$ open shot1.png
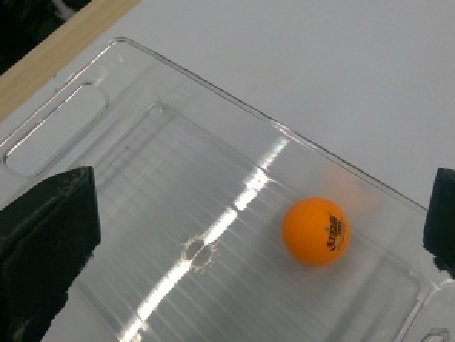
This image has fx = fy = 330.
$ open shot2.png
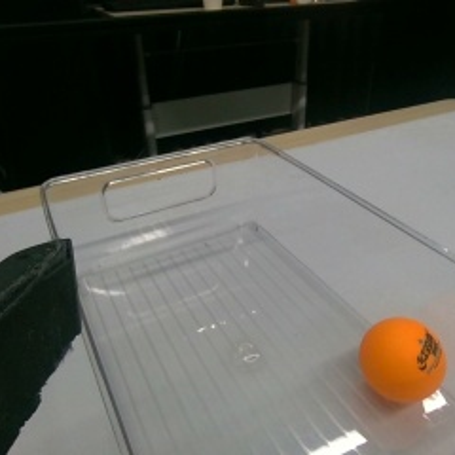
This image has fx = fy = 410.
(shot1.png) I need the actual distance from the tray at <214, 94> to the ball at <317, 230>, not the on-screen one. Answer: 159 mm
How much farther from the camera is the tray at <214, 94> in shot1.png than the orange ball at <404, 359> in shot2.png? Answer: 108 mm
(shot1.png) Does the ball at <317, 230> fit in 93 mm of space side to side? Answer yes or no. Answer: yes
